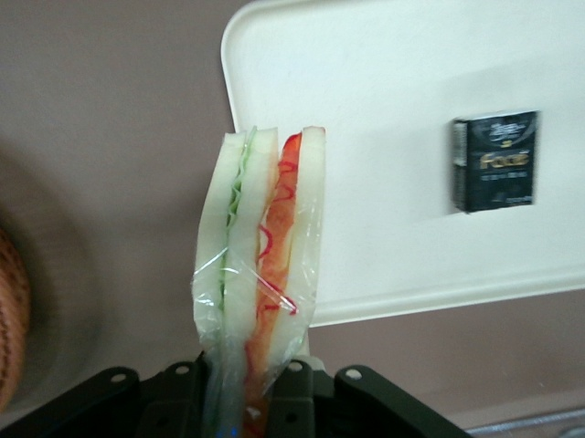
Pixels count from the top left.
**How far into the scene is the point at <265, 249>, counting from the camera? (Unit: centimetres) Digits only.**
12.4

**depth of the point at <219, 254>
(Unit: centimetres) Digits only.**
12.3

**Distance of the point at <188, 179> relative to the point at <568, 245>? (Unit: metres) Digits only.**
0.345

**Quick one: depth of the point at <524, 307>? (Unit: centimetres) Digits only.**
34.1

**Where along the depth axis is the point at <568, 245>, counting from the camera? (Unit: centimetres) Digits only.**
32.1

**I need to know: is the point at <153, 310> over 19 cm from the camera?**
Yes.

